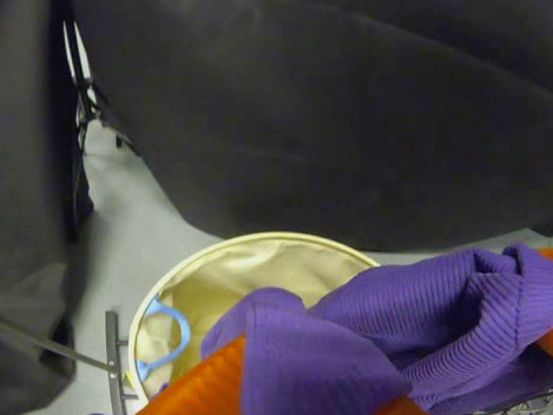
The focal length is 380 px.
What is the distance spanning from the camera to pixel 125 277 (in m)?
0.664

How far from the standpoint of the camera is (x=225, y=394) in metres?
0.101

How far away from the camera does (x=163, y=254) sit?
0.699 m

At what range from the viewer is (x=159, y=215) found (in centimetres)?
73.1

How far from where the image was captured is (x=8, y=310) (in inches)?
20.84

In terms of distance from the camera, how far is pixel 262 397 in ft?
0.309

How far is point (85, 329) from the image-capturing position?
0.605 meters

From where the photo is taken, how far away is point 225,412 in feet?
0.303

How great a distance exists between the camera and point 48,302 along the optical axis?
0.570m
